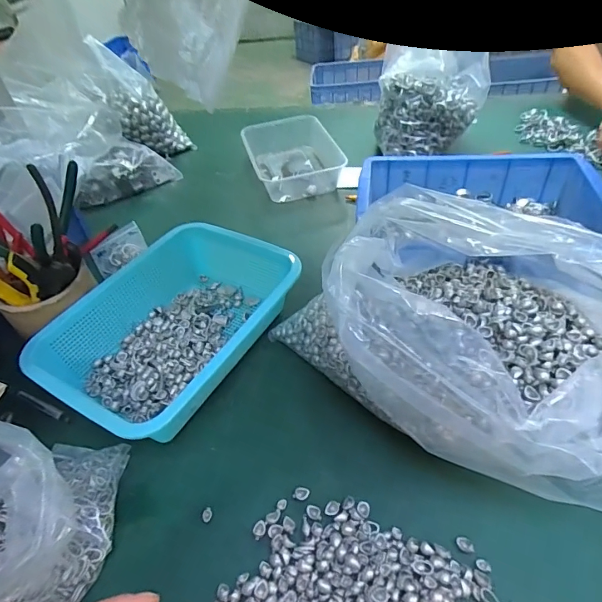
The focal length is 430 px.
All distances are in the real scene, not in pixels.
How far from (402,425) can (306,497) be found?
0.342 feet

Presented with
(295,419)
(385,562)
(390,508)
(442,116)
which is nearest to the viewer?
(385,562)

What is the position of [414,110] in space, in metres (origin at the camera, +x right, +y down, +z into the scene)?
(0.184, -0.309, 0.697)

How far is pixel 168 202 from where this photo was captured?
0.748m

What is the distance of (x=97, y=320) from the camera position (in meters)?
0.485

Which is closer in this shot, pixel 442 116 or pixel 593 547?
pixel 593 547

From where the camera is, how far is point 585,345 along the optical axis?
347 mm

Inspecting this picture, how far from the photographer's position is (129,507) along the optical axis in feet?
1.254

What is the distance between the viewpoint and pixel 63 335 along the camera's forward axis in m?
0.448

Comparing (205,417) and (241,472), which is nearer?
(241,472)

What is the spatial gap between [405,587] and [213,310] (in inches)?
13.73

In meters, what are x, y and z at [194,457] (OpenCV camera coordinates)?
(-0.102, 0.150, 0.410)

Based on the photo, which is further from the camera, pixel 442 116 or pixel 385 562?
pixel 442 116

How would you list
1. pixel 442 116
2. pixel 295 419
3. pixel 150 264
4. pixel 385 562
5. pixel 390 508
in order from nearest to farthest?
pixel 385 562 < pixel 390 508 < pixel 295 419 < pixel 150 264 < pixel 442 116

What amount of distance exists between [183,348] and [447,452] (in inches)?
11.67

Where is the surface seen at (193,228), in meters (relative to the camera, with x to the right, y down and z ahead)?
(-0.137, -0.093, 0.549)

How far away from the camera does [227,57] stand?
17.9cm

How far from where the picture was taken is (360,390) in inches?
15.67

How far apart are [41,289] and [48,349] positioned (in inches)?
2.42

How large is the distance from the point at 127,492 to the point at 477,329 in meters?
0.339

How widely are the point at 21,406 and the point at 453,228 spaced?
0.473 meters

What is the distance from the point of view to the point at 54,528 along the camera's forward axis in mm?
313

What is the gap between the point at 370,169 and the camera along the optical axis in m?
0.593
